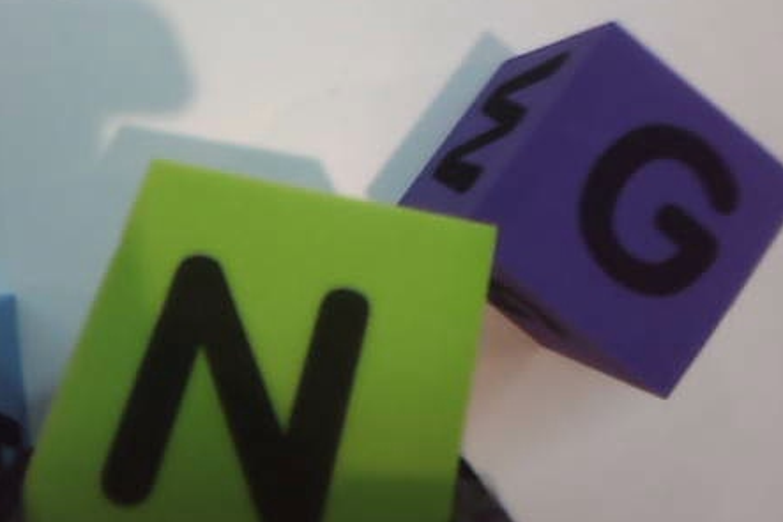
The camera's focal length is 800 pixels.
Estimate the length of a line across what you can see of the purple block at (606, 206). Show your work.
True size ≈ 6.8 cm
Edges: (477, 97), (727, 308)
Size in pixels = sqrt((727 - 477)^2 + (308 - 97)^2) = 327 px
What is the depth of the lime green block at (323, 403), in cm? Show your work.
True size ≈ 4.5 cm
Edges: (74, 355), (459, 430)
Size in pixels = sqrt((459 - 74)^2 + (430 - 355)^2) = 392 px
Depth = focal length * true size / size in pixels = 800 * 4.5 / 392 = 9.2 cm
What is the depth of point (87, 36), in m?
0.18
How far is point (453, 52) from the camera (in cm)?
19.3
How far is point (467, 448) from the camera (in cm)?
19.0
